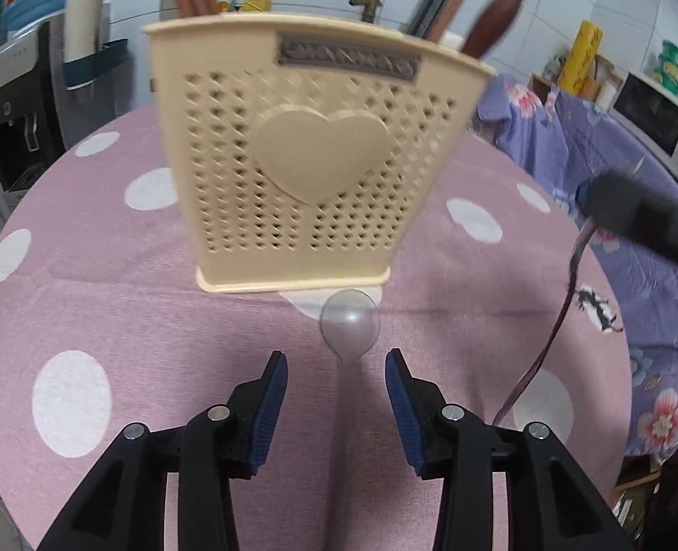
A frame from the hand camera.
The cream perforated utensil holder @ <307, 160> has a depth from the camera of 11.6 centimetres.
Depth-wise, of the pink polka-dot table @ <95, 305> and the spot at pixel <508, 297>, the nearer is the pink polka-dot table @ <95, 305>.
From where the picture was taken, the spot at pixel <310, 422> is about 13.8 centimetres away.
